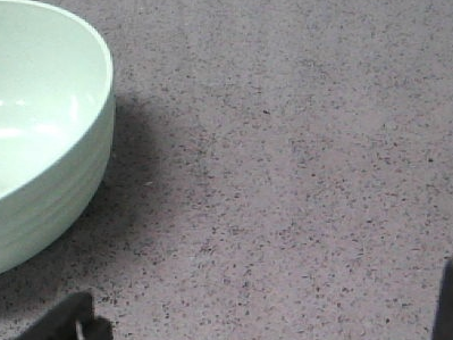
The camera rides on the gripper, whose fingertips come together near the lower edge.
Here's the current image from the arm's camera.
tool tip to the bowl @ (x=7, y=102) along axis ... 284 mm.
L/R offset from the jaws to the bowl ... Left 179 mm.
